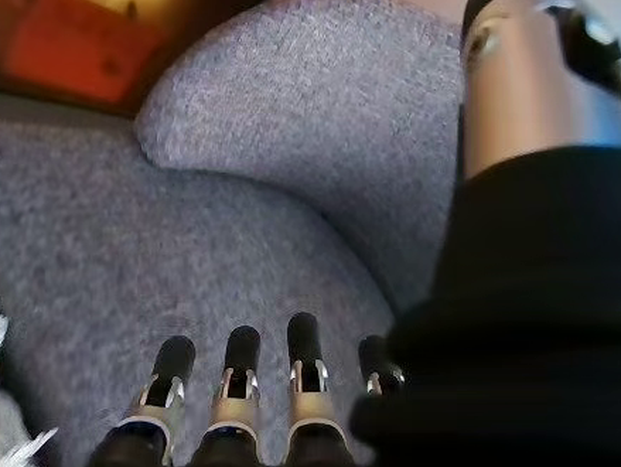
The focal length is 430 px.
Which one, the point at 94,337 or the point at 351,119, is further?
the point at 351,119

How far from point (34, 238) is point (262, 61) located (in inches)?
12.55

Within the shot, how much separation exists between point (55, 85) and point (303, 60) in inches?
29.42

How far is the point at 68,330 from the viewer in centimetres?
33.3

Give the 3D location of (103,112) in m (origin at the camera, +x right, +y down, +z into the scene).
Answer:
(-0.554, -0.324, 1.114)

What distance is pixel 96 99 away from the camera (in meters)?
1.08

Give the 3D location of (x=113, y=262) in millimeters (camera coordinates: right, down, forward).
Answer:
(-184, 27, 389)

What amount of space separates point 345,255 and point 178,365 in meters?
0.64

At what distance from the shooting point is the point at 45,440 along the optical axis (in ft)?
1.00

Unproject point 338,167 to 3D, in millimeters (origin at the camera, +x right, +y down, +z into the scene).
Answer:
(45, -109, 718)

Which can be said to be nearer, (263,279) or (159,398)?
(159,398)

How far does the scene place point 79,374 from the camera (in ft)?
1.06

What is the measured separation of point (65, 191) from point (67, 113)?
2.475 feet

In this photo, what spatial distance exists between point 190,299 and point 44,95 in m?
0.84

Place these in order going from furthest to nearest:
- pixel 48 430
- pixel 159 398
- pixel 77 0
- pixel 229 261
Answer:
pixel 77 0, pixel 229 261, pixel 48 430, pixel 159 398

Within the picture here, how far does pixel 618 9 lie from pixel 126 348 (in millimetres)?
881

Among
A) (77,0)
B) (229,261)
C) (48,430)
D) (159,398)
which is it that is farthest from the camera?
(77,0)

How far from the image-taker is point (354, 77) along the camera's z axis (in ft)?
2.01

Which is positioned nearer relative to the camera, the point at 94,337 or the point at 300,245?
the point at 94,337

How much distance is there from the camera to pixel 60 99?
1.00 metres

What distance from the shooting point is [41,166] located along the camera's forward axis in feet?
1.31

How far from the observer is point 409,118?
2.284 feet

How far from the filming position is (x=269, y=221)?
0.62 m
